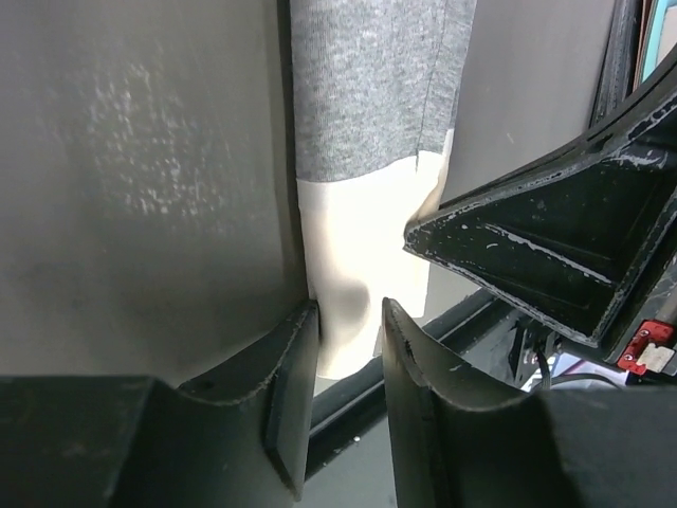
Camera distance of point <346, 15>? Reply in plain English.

The depth at point <346, 15> is 105 millimetres.

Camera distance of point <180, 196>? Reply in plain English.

The depth at point <180, 196> is 105 millimetres.

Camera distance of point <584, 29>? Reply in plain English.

The depth at point <584, 29> is 269 millimetres.

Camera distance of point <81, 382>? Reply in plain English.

The depth at point <81, 382> is 35 millimetres.

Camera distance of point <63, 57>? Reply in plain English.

The depth at point <63, 57> is 80 millimetres.

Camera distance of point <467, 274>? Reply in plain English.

The depth at point <467, 274> is 161 millimetres.

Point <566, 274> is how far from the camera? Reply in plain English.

The estimated depth of point <566, 274> from the camera is 138 millimetres.

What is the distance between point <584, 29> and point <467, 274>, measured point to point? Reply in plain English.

Straight-line distance, point <584, 29> to point <467, 274>: 221 millimetres.

